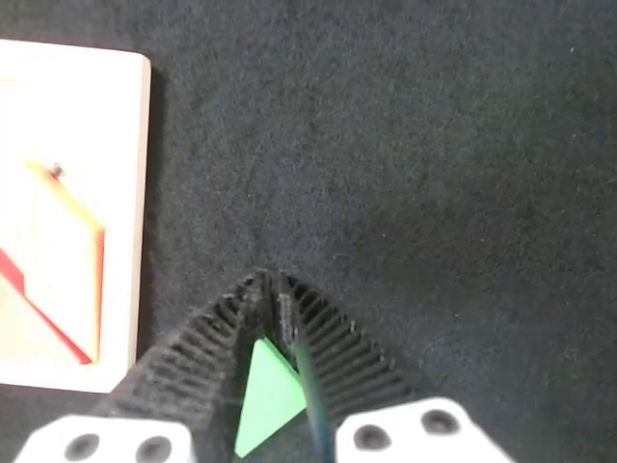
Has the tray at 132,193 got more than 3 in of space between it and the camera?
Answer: Yes.
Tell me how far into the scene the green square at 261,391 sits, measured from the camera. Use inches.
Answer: 6.3 in.
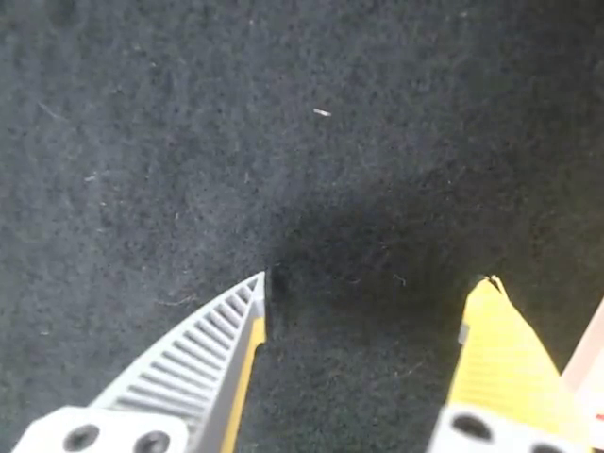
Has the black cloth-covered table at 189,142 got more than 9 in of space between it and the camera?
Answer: No.
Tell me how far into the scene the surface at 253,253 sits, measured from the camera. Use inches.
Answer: 4.8 in.
